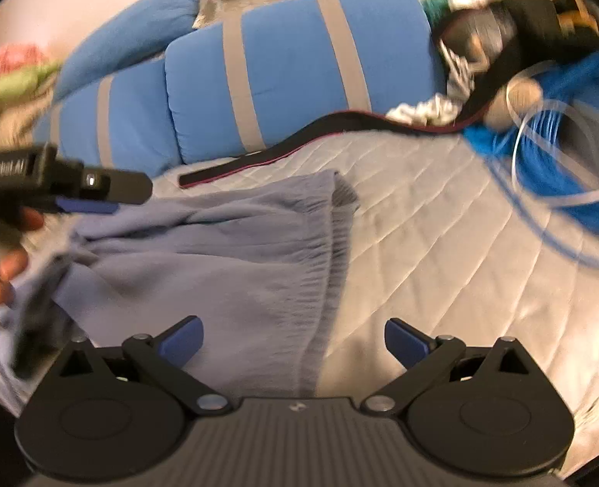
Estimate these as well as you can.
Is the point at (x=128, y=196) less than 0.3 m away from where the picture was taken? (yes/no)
yes
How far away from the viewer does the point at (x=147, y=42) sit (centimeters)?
It's 54.6 cm away.
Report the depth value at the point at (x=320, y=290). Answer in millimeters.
204 mm.
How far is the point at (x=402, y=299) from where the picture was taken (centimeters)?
The point at (x=402, y=299) sits about 19.3 cm away.
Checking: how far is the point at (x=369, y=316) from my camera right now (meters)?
Somewhere near 0.188 m.
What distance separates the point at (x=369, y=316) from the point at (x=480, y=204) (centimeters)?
That's roughly 19.0 cm.
